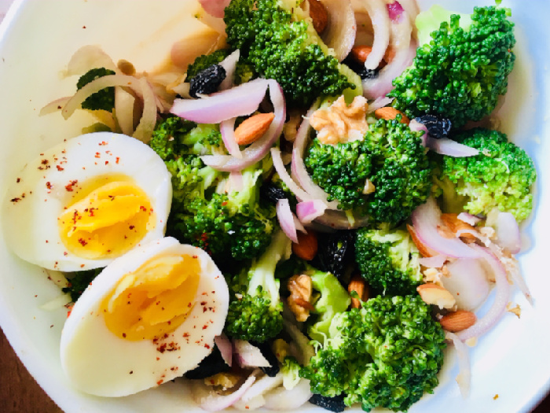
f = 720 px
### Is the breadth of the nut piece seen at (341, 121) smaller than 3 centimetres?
Yes.

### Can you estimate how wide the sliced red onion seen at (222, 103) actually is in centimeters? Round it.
1 centimetre.

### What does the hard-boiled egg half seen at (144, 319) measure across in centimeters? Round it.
4 centimetres.

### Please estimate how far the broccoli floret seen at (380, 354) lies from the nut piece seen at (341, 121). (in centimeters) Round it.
8 centimetres.

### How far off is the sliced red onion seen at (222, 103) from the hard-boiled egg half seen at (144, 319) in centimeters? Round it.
7 centimetres.

